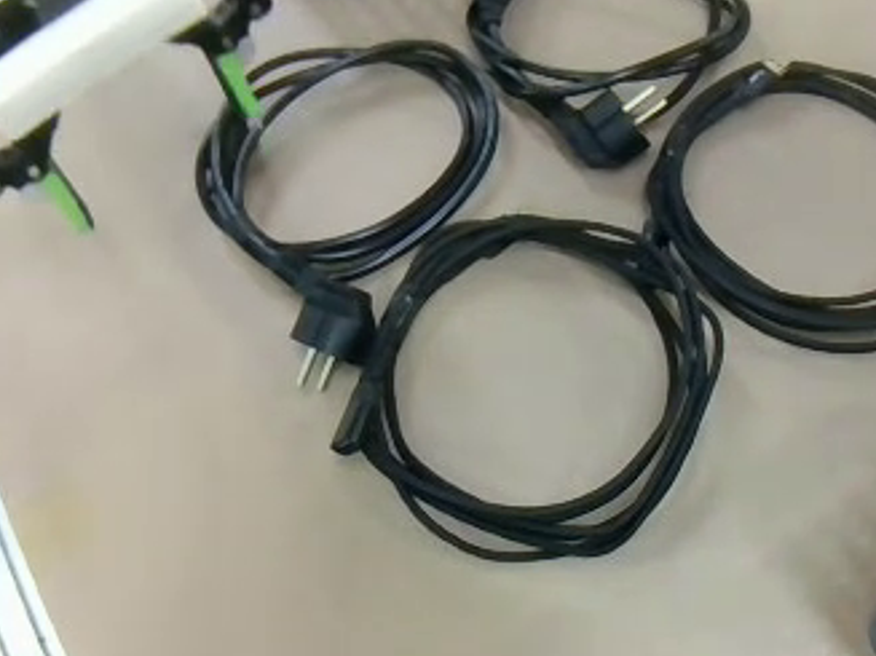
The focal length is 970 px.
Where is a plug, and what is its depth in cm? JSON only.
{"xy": [336, 322], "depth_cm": 43.2}
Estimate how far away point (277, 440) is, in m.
0.45
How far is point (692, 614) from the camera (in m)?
0.40
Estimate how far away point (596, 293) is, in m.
0.46
